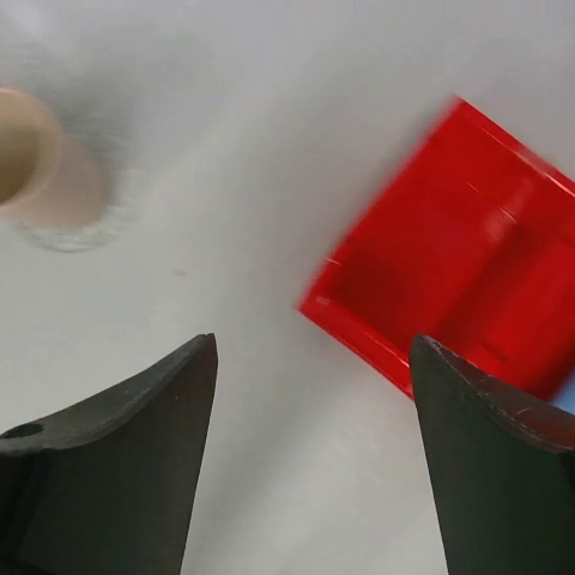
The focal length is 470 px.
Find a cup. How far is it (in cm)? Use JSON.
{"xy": [5, 158], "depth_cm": 32.8}
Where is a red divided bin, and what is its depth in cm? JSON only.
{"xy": [484, 252], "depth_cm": 38.0}
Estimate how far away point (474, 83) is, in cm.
39.5
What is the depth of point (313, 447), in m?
0.369
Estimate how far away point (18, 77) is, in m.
0.392
